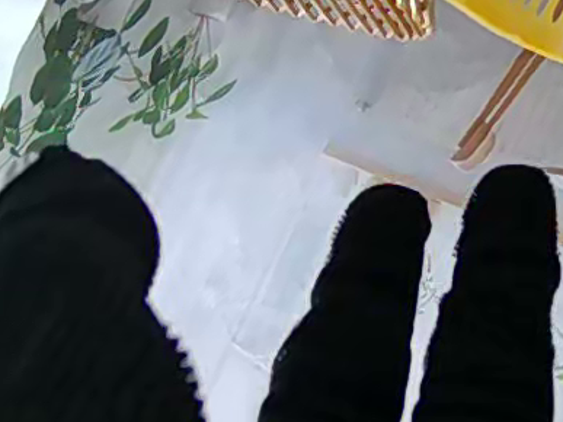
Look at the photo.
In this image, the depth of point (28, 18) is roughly 1254 mm.
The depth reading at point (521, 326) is 117 mm.
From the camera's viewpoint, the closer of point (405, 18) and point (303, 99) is point (405, 18).
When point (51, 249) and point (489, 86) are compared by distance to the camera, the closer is point (51, 249).
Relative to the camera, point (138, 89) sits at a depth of 1030 mm.
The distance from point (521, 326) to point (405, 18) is 287 mm.
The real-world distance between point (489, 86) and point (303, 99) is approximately 211 mm.
